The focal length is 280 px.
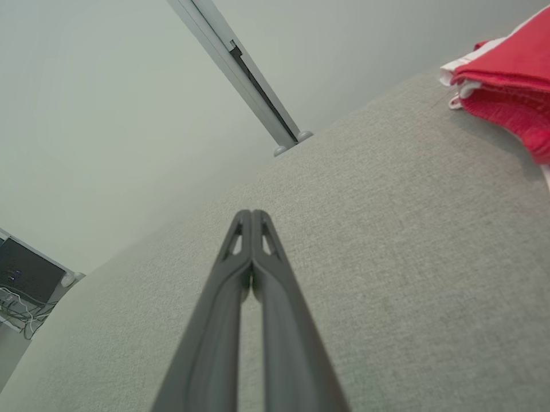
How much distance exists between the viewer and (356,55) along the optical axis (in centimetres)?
59.8

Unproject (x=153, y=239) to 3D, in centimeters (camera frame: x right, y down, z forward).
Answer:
(-21.9, 6.0, 49.3)

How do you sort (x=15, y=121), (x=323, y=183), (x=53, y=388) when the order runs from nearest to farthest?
(x=323, y=183) < (x=53, y=388) < (x=15, y=121)

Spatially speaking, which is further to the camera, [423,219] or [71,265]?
[71,265]

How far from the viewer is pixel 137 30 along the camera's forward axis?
54.9cm

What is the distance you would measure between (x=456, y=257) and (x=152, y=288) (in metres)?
0.33

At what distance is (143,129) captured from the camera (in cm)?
68.8

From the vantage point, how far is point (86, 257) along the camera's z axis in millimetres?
1001

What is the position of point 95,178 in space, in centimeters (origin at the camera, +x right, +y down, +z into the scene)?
(-51.8, -7.9, 77.7)

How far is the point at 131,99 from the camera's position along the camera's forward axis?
63.8 cm

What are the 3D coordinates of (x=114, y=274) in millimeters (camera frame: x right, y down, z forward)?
(-283, 122, 479)

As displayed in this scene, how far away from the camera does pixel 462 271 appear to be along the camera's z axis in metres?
0.17

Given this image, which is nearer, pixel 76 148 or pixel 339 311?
pixel 339 311

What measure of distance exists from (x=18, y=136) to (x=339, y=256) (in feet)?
2.93

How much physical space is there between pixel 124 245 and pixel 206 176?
0.45 metres

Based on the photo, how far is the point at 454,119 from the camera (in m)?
0.25

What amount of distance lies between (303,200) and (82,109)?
0.65 metres

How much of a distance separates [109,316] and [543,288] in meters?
0.44

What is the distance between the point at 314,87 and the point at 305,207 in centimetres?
45.0

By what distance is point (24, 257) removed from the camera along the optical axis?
174.7 centimetres

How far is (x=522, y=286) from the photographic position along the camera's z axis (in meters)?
0.15

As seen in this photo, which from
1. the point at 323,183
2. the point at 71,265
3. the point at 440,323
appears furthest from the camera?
the point at 71,265

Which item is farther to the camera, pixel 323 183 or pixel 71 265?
pixel 71 265
